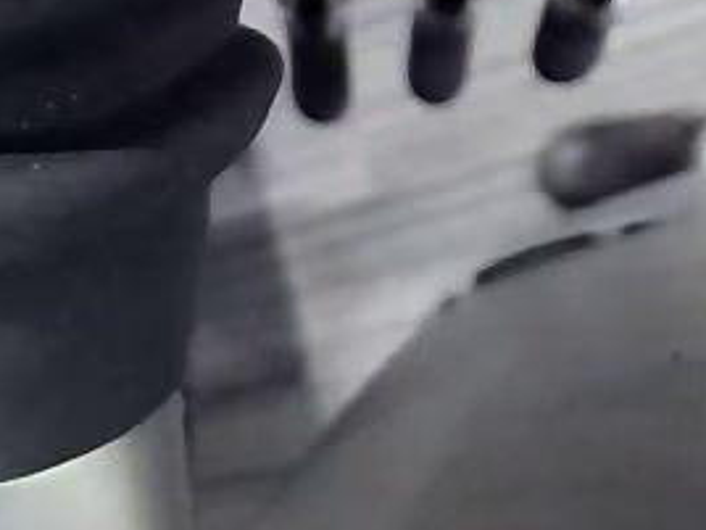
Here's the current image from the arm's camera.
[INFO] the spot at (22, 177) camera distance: 6 centimeters
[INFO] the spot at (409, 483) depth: 10 centimeters
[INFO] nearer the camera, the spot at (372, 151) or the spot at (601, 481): the spot at (601, 481)
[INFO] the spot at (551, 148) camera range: 57 centimeters
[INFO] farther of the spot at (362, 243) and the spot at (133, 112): the spot at (362, 243)
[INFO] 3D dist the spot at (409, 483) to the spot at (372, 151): 53 centimeters
